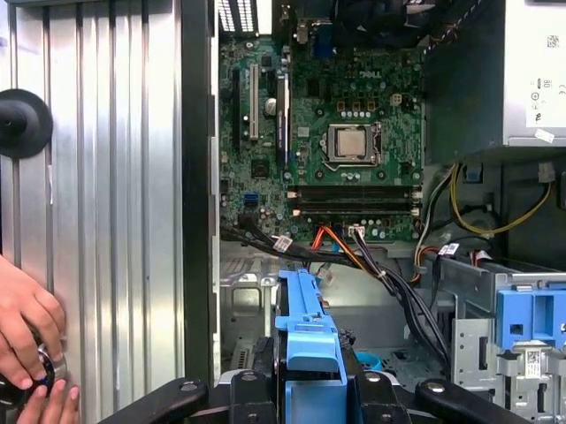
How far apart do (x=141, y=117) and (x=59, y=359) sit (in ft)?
1.020

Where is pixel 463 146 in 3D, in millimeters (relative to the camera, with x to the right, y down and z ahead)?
(179, -69, 344)

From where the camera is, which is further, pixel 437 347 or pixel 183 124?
pixel 437 347

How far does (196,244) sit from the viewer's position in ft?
0.861

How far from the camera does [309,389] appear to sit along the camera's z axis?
0.381 ft

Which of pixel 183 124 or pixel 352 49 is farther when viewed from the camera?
pixel 352 49

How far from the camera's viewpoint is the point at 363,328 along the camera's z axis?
0.446 m

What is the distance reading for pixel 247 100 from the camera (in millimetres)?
411

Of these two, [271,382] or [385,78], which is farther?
[385,78]

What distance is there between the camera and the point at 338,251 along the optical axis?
0.382 meters

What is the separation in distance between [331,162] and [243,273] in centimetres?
18.1

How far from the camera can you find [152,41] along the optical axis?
426 millimetres

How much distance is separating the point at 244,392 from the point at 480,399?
2.68 inches

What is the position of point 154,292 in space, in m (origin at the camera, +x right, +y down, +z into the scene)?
(-0.161, 0.096, 0.435)

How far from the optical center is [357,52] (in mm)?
417

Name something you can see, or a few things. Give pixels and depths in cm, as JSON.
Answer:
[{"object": "ribbed tabletop", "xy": [105, 177], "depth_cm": 43.0}]

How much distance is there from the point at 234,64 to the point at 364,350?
0.388m

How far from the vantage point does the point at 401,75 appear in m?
0.420
